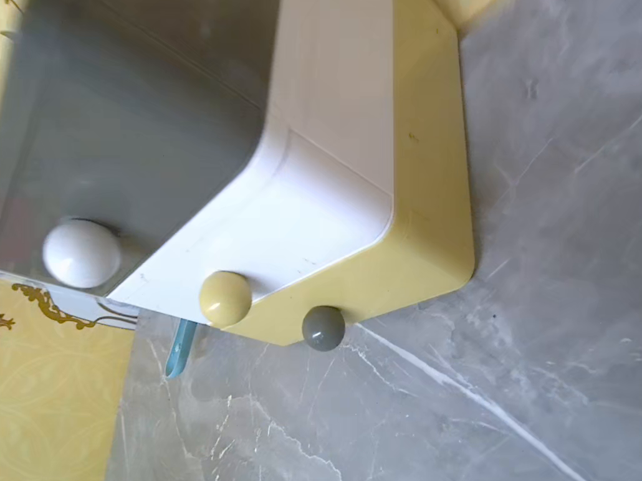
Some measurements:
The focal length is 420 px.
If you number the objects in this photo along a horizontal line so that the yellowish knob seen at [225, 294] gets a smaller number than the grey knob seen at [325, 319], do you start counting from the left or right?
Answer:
left
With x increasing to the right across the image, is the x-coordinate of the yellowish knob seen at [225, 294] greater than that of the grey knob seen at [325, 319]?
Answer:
no
